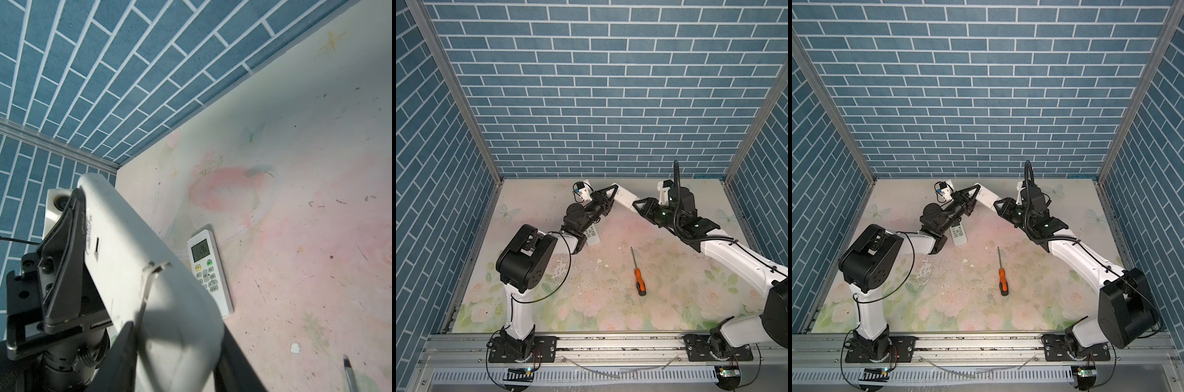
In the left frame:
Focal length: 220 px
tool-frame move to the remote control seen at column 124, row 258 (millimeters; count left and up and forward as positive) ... [20, 21, 19]
